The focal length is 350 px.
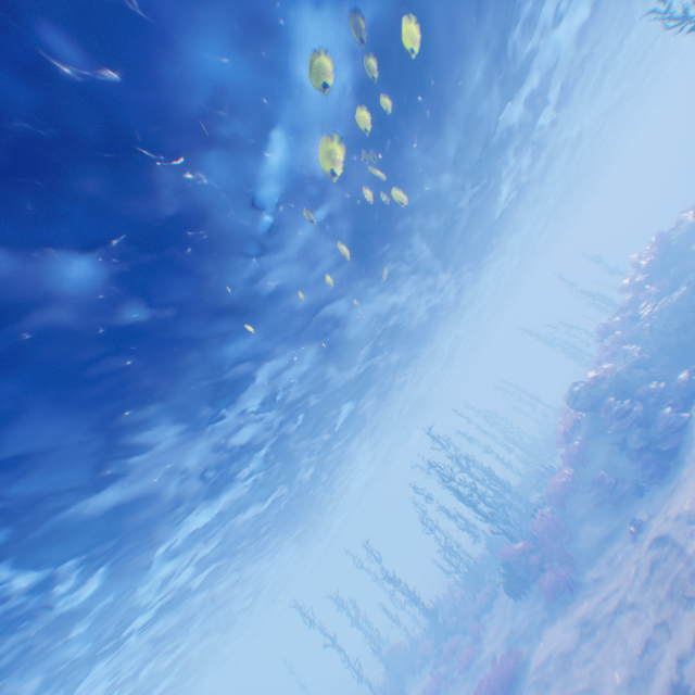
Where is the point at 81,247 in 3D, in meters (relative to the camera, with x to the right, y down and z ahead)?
(-4.50, -1.70, 5.89)

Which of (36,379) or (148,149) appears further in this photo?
(36,379)

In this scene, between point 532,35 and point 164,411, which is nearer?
point 164,411

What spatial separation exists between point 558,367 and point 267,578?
208 ft

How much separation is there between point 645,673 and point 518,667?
691 centimetres

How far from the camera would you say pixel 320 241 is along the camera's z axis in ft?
34.9

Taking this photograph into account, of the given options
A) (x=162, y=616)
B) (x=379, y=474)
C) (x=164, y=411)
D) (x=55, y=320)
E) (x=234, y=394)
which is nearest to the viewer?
(x=55, y=320)

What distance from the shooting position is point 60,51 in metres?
4.45

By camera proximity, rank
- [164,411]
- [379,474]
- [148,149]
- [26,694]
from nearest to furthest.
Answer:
[148,149]
[164,411]
[26,694]
[379,474]

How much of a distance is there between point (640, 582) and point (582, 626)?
293 cm

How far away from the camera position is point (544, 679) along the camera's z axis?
1066cm

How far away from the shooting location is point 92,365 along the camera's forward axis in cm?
727

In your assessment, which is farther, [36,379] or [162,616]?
[162,616]

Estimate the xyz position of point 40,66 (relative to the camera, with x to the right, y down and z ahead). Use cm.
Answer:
(-388, -355, 440)

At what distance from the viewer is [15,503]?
7.76 metres

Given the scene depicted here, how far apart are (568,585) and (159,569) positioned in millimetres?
16613

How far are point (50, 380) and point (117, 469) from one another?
3975mm

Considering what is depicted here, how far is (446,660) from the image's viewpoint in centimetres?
1861

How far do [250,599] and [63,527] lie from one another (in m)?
31.8

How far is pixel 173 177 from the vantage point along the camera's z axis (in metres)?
6.36

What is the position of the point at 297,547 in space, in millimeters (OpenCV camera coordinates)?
(-5381, 21351, 37031)

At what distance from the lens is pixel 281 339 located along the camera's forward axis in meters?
12.1

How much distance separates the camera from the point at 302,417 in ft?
57.5
